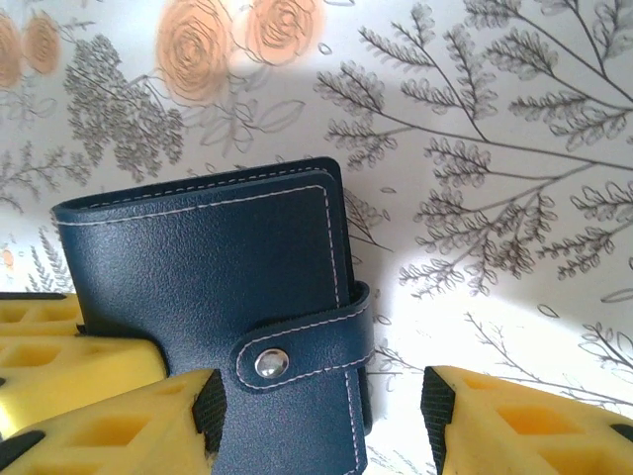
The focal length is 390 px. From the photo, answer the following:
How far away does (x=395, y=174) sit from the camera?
123 mm

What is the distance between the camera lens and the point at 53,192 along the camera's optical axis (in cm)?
21.7

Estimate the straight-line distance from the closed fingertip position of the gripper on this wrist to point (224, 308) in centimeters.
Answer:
3.4

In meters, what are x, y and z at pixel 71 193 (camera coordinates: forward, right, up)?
(0.208, -0.135, 0.024)

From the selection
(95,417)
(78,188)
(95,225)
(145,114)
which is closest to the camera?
(95,417)

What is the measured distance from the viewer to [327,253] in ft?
0.344

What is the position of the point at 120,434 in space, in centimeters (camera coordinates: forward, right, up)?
(7.1, -3.7, -3.7)

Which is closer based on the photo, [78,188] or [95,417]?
[95,417]

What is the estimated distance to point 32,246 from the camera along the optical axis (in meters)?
0.240

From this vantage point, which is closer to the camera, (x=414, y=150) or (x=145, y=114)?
(x=414, y=150)

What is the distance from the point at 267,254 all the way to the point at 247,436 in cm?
6.0

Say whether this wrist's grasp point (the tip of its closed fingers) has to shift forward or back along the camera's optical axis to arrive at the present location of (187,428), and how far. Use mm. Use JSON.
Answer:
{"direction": "back", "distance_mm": 24}

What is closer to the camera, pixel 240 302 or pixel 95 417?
pixel 95 417

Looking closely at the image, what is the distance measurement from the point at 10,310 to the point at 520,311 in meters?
0.154

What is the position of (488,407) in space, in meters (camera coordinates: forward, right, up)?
(0.069, 0.030, -0.031)

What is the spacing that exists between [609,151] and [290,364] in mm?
101

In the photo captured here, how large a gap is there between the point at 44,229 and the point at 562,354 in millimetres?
266

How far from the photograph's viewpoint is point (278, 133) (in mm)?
140

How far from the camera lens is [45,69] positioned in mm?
199

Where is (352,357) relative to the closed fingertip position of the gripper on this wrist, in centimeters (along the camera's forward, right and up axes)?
(2.0, 0.9, 0.0)

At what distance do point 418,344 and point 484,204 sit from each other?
0.051 metres

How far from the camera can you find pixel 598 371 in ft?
0.349

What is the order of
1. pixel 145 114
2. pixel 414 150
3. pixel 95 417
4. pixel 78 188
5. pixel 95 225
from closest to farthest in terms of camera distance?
1. pixel 95 417
2. pixel 95 225
3. pixel 414 150
4. pixel 145 114
5. pixel 78 188

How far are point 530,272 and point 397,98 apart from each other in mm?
65

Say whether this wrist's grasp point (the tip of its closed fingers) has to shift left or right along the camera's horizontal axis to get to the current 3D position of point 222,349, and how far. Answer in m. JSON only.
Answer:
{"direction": "left", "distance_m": 0.029}

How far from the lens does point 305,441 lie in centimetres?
12.2

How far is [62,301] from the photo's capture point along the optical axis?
0.124 m
